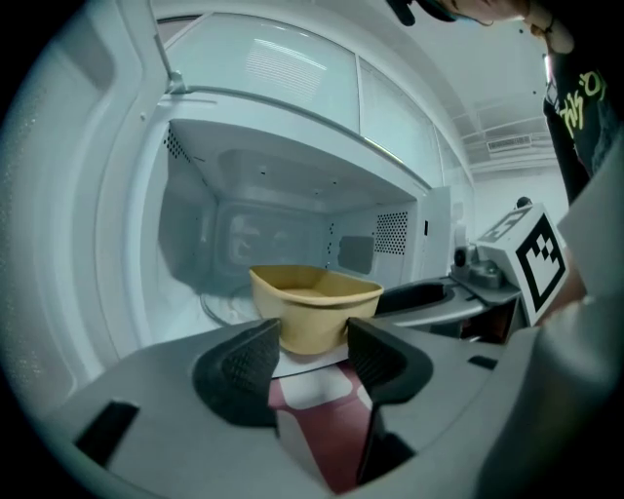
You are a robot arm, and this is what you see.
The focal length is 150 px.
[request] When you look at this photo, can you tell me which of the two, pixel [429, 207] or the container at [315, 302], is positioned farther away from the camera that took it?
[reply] pixel [429, 207]
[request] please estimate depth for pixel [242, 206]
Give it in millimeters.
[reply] 321 millimeters
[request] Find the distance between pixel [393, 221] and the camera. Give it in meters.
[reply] 0.212 meters
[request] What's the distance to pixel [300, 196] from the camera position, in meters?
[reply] 0.286 meters
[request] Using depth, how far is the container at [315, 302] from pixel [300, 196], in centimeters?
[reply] 24.4 centimeters
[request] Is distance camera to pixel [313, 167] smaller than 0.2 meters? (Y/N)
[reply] Y
